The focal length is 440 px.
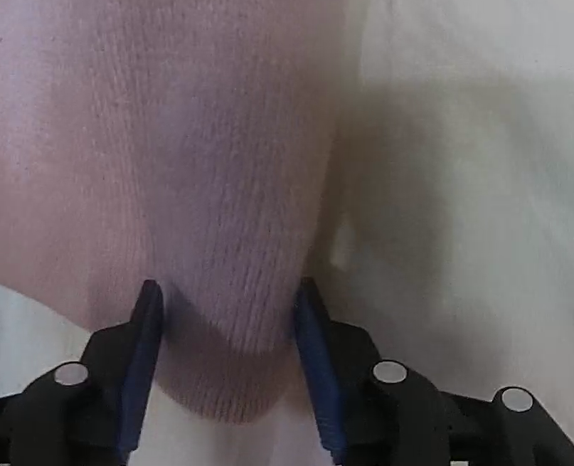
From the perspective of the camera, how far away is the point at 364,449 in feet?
0.24

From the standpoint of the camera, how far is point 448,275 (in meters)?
0.12

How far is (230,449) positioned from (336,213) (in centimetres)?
10.3

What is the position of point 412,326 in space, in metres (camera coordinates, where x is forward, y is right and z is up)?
(0.124, 0.038, -0.028)

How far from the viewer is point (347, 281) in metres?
0.13

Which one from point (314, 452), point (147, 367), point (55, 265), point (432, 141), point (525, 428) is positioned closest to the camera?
point (525, 428)

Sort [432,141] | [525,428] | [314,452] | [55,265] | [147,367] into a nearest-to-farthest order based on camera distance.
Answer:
[525,428]
[147,367]
[432,141]
[314,452]
[55,265]

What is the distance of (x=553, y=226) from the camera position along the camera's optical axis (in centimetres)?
10.1

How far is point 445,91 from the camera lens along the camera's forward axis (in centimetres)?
11.4

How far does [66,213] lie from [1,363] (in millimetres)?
182

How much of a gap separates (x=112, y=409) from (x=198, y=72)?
8.6 cm

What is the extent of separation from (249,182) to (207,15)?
1.85 inches

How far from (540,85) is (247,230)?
0.09 m

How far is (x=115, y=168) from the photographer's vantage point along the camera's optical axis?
0.13 meters

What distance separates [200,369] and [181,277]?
0.03 meters

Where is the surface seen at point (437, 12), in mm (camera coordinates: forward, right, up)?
(111, 46, 62)

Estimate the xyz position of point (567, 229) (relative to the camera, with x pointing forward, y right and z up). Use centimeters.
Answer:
(9.9, 7.5, -0.2)

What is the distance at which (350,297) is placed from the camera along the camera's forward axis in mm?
134

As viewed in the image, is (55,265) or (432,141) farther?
(55,265)

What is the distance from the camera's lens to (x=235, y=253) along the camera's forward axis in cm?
11.6

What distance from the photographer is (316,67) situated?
11.1 centimetres

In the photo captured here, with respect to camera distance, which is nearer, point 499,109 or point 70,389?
point 70,389

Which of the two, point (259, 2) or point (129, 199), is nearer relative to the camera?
point (259, 2)
